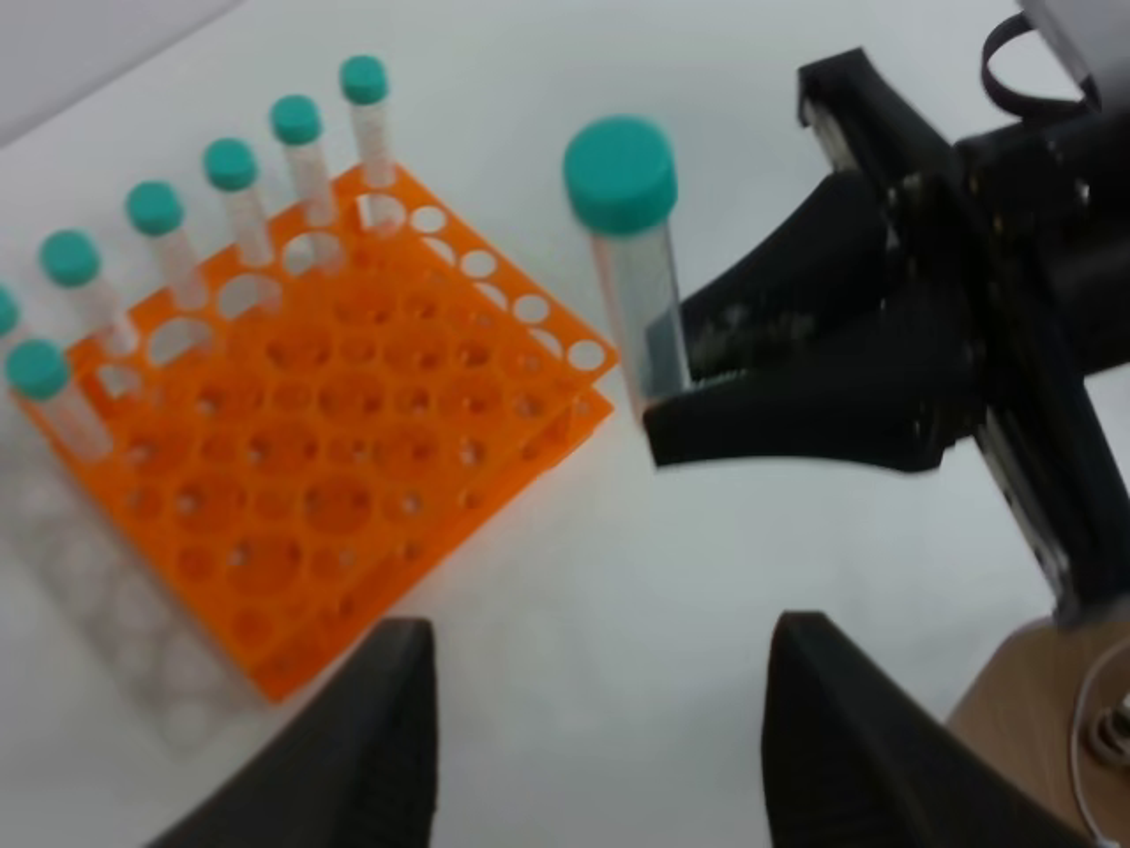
**Determine the physical width of the teal-green cap at (x=622, y=184). Use a full sentence.**
To grasp the teal-green cap at (x=622, y=184), the gripper must open about 2 centimetres.

**the teal cap at (x=37, y=366) broader than 0.8 centimetres**
yes

**what's the real distance the teal-green cap at (x=622, y=184) to the teal cap at (x=37, y=366)
Use a full sentence.**
The actual distance between the teal-green cap at (x=622, y=184) and the teal cap at (x=37, y=366) is close to 25 centimetres.

**Checking: how far is the teal-green cap at (x=622, y=184) from my camera right now? Use a full sentence.**
The camera sees the teal-green cap at (x=622, y=184) at a depth of 21 centimetres.

